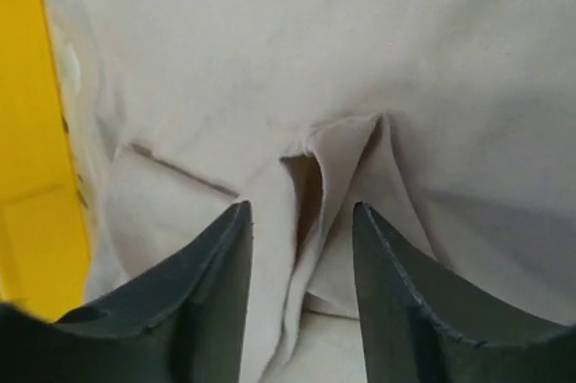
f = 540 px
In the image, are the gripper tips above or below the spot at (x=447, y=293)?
In the image, the gripper tips are above the spot at (x=447, y=293).
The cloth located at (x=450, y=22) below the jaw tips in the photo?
No.
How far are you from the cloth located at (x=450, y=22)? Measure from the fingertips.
66 mm in a straight line.
